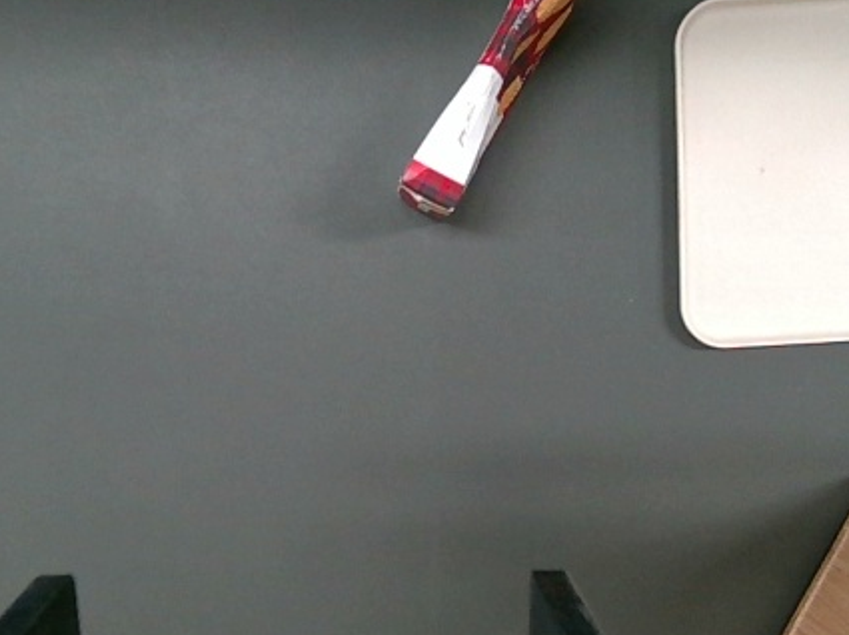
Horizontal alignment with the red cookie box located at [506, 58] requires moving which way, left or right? It's right for the red cookie box located at [506, 58].
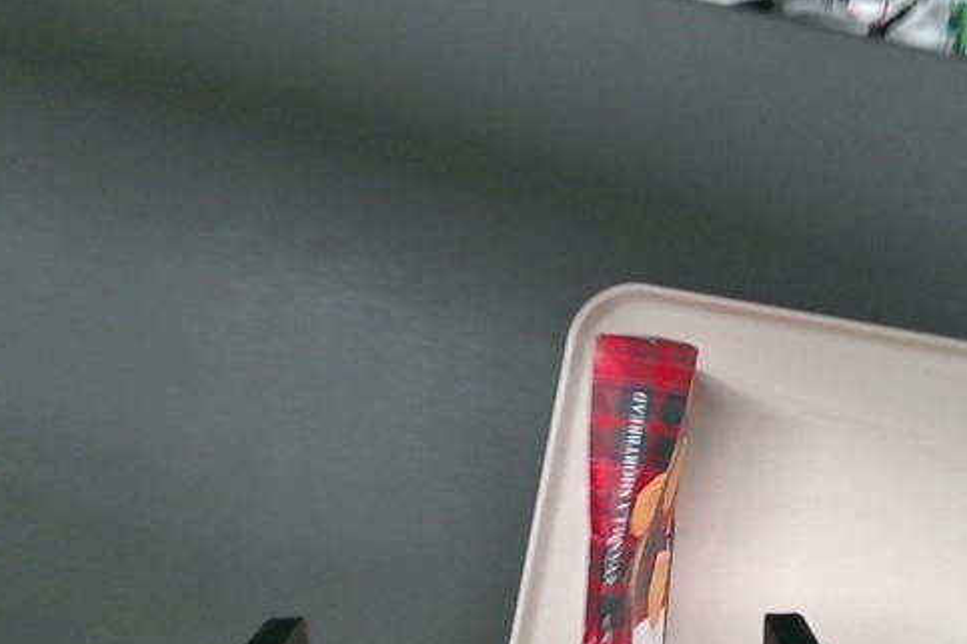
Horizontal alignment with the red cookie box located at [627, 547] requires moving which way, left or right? It's right for the red cookie box located at [627, 547].
